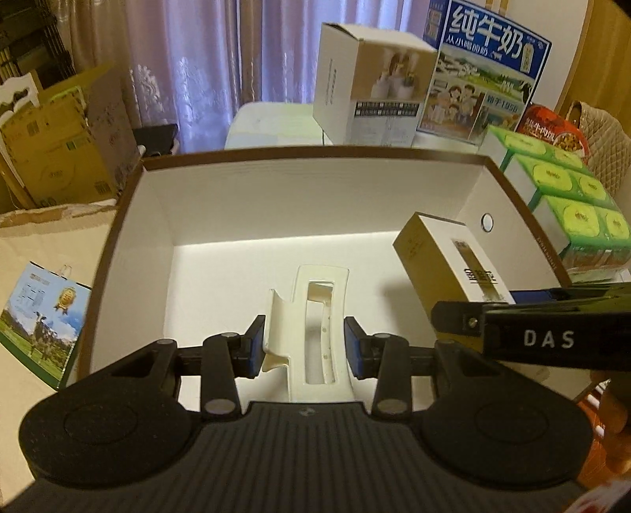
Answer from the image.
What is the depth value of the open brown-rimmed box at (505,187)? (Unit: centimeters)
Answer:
around 24 cm
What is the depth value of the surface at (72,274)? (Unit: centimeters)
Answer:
around 58 cm
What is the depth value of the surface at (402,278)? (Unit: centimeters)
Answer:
around 30 cm
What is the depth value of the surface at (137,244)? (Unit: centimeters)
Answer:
around 21 cm
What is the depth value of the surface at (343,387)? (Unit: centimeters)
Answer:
around 12 cm
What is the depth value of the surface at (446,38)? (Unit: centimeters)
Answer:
around 35 cm
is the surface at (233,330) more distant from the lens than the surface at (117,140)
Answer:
no
